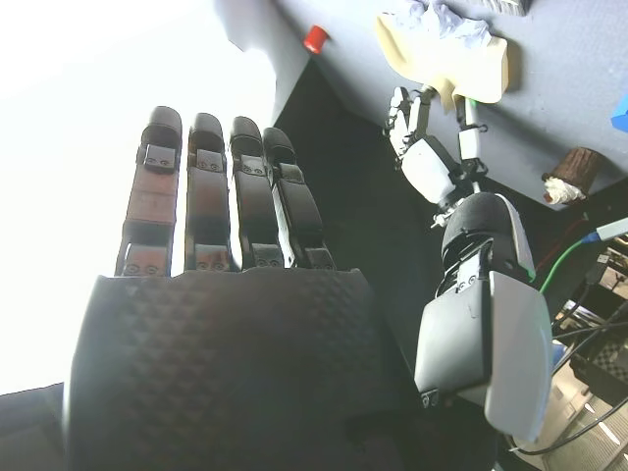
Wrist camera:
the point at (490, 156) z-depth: 58.0 cm
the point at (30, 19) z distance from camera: 32.1 cm
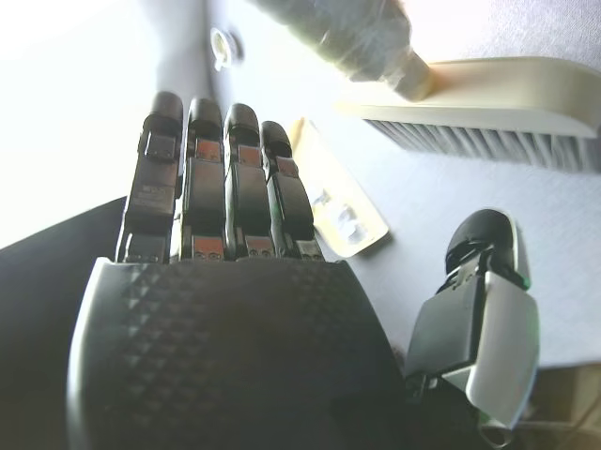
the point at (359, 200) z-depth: 37.2 cm
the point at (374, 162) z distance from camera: 32.4 cm
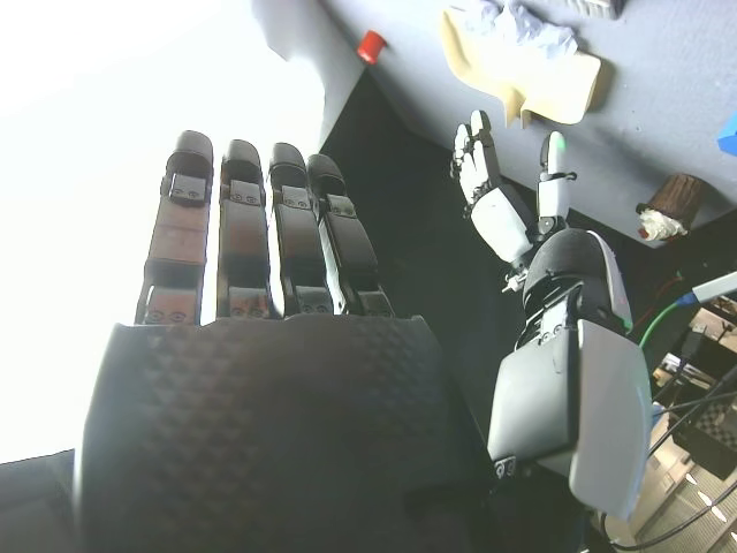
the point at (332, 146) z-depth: 66.2 cm
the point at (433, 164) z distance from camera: 76.4 cm
